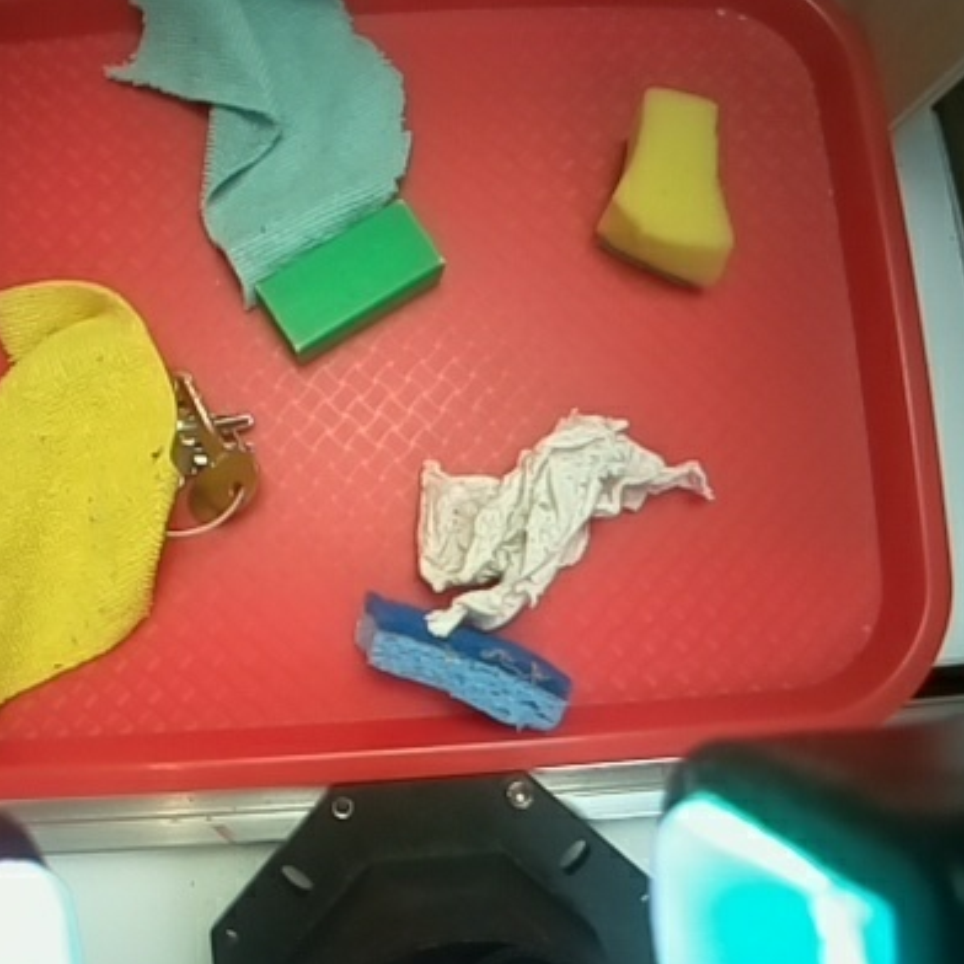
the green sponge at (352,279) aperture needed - 3.5 centimetres
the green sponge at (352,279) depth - 29.9 centimetres
